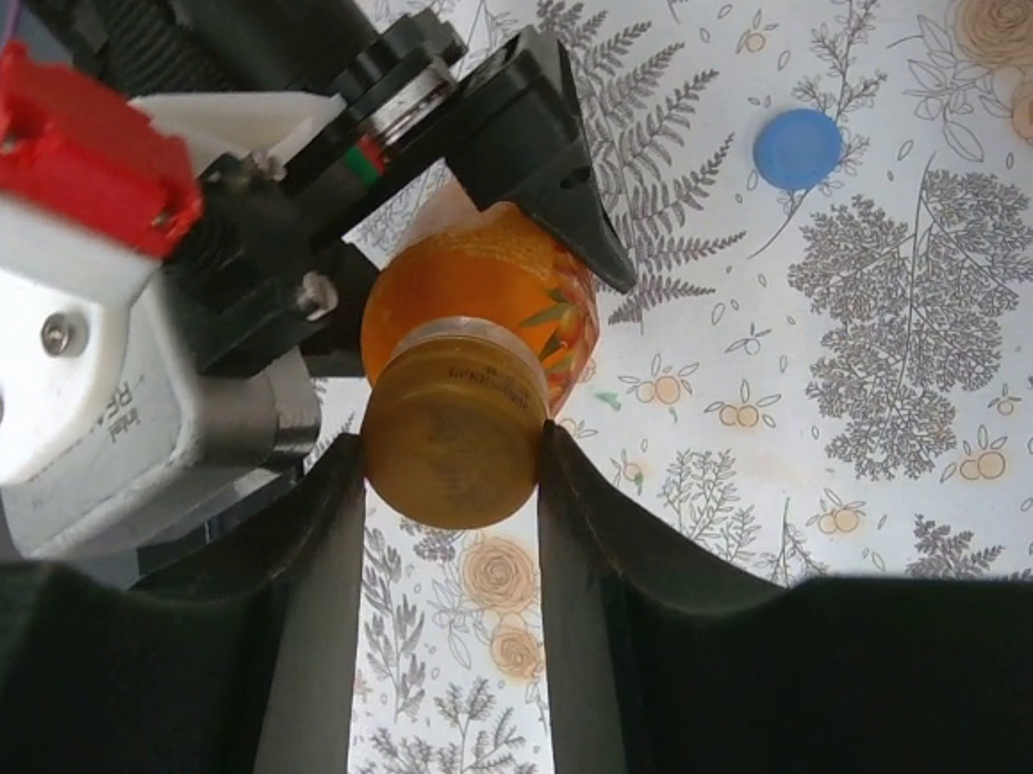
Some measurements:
the blue cap near (801, 141) span across:
1.3 inches
